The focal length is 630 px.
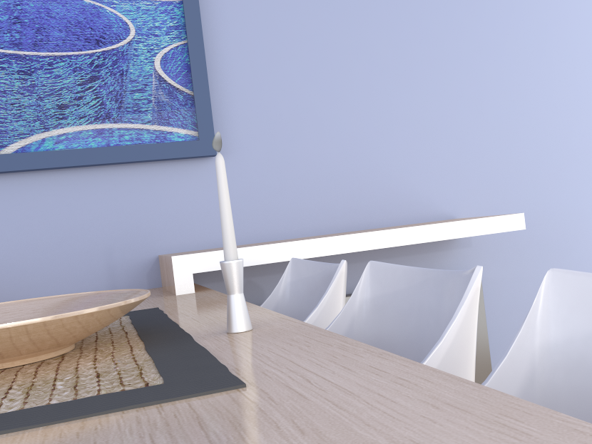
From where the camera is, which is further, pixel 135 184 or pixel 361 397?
pixel 135 184

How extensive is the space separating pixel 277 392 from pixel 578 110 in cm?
280

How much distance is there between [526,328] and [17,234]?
193cm

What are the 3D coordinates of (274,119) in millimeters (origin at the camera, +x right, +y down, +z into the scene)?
(-85, -414, 2555)

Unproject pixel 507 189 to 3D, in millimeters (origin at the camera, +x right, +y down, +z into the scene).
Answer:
(957, -145, 2866)

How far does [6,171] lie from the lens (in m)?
2.19

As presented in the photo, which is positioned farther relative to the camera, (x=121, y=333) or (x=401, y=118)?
(x=401, y=118)

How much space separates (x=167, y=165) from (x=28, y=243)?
0.57 m

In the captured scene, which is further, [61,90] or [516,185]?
[516,185]

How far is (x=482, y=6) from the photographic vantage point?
9.40 feet

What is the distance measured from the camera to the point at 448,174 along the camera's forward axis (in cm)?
278

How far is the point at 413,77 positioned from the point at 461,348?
1.97 metres

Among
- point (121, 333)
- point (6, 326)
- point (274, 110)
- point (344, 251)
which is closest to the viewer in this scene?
point (6, 326)

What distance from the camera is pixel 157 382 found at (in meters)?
0.76

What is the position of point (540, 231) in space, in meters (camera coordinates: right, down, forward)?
(1.12, 0.05, 2.91)

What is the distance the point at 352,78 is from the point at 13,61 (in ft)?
4.27

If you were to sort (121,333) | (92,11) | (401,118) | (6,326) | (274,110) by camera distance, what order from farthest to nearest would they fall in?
(401,118) > (274,110) > (92,11) > (121,333) > (6,326)

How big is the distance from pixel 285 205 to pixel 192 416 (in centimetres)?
197

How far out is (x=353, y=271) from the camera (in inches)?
103

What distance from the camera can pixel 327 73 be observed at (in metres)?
2.63

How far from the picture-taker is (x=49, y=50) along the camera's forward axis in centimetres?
225

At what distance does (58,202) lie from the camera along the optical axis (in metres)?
2.30

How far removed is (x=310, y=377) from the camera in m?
0.70
